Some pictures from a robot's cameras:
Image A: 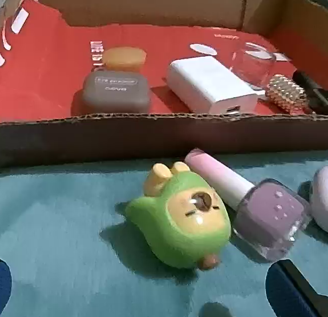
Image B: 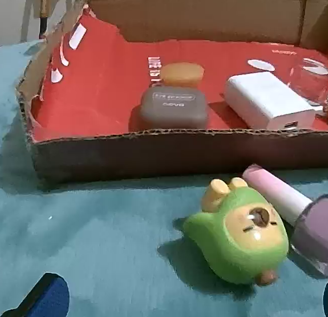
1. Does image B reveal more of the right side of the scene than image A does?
No.
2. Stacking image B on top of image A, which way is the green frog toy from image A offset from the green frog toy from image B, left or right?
Left.
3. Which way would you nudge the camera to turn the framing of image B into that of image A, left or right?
Right.
